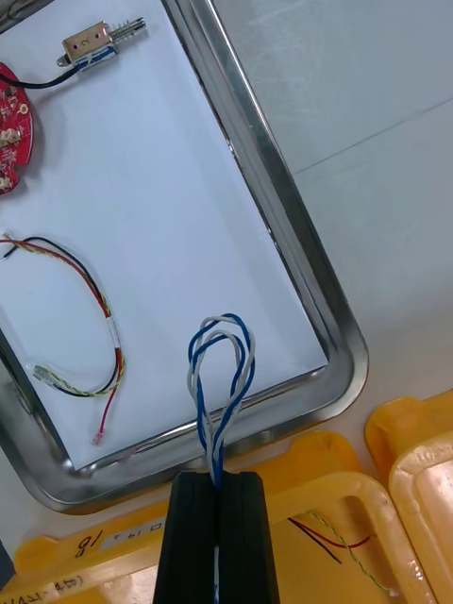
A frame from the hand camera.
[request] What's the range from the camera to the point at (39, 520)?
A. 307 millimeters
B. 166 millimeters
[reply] A.
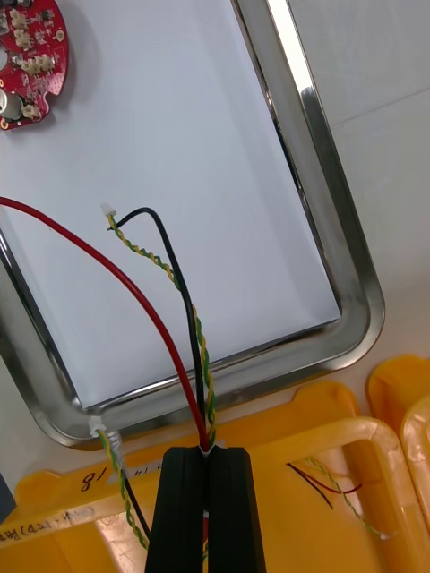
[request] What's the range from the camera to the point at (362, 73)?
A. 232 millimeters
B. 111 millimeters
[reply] A.
